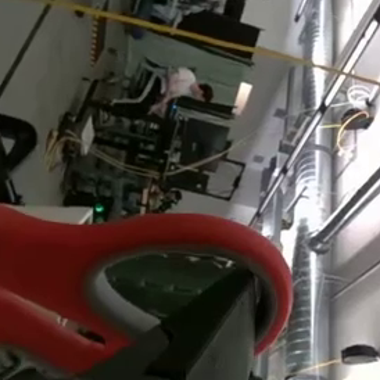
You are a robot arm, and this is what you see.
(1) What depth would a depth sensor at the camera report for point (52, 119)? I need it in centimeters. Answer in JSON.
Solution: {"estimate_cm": 402}
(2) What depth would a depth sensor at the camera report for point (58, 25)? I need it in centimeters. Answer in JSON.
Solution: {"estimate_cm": 366}
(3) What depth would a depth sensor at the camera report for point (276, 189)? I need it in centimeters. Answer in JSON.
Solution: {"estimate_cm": 587}
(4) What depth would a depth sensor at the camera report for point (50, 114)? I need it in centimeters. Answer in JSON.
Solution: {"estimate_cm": 395}
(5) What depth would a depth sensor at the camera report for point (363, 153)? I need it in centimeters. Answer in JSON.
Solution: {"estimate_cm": 474}
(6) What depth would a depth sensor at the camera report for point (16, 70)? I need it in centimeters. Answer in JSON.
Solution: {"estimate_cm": 310}
